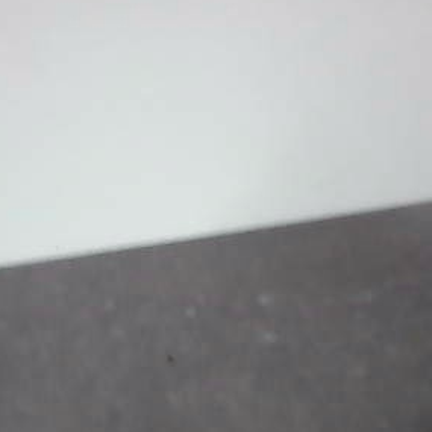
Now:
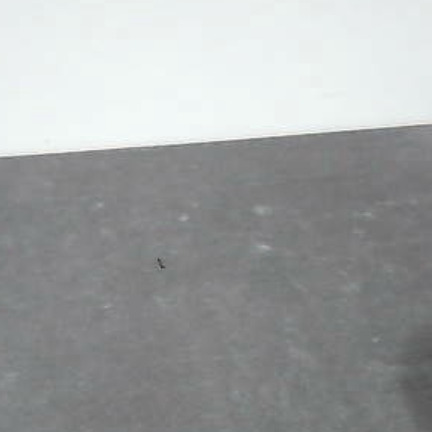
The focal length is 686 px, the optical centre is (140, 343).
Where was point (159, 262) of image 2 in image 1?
[170, 359]
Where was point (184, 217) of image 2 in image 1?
[191, 312]
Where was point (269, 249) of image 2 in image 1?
[275, 338]
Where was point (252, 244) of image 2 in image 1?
[258, 334]
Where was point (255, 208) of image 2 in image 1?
[259, 298]
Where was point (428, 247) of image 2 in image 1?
[429, 326]
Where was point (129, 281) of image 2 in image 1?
[141, 379]
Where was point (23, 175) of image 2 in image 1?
[36, 281]
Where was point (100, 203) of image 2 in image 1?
[110, 304]
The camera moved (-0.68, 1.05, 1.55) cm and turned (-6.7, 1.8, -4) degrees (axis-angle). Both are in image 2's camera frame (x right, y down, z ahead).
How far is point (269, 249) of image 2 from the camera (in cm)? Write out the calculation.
Match in image 1: (275, 338)
Lens distortion: small
Without the rotation = (275, 338) rotated by (6.7, -1.8, 4) degrees = (256, 266)
Disparity in y = 266 - 249 = 17 px
Pixels from centre = 266 - 343 = -77 px
Depth = (focal length · move down - pixels from centre · move ahead) / disparity = (686 · 1.05 - (-77) · 1.55) / 17 = (720.3 - (-119.35)) / 17 = 839.65 / 17 = 49.4 cm
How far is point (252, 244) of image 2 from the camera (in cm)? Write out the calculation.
Match in image 1: (258, 334)
Lens distortion: small
Without the rotation = (258, 334) rotated by (6.7, -1.8, 4) degrees = (240, 261)
Disparity in y = 261 - 244 = 17 px
Pixels from centre = 261 - 343 = -82 px
Depth = (focal length · move down - pixels from centre · move ahead) / disparity = (686 · 1.05 - (-82) · 1.55) / 17 = (720.3 - (-127.1)) / 17 = 847.4 / 17 = 49.8 cm
